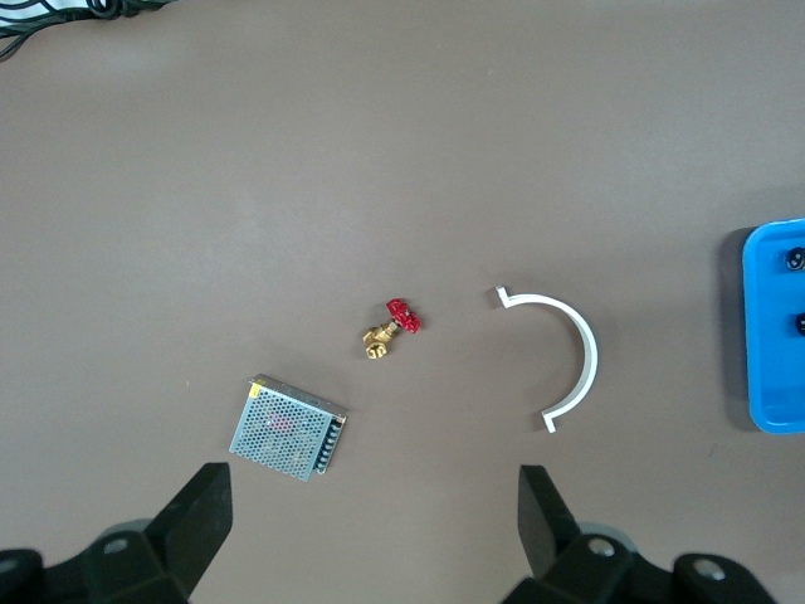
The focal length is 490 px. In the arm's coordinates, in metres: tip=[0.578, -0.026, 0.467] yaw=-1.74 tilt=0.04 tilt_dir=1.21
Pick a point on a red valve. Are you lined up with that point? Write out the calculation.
Red valve: pixel (404, 315)
Where the gripper would land: (413, 329)
Error right in the picture ≈ -0.011 m
Error up in the picture ≈ 0.017 m
Picture right, in the arm's axes = (cos(yaw), sin(yaw)) = (cos(-1.74), sin(-1.74)) = (-0.168, -0.986)
Picture up, in the arm's axes = (-sin(yaw), cos(yaw)) = (0.986, -0.168)
Move = error right * picture right + error up * picture up = -0.011 * (-0.168, -0.986) + 0.017 * (0.986, -0.168) = (0.019, 0.008) m
New position = tip + move = (0.578, -0.026) + (0.019, 0.008) = (0.597, -0.018) m
Distance to move = sqrt(0.019^2 + 0.008^2) = 0.021 m
Lined up (within 0.02 m)? 0.021 >= 0.02, so no
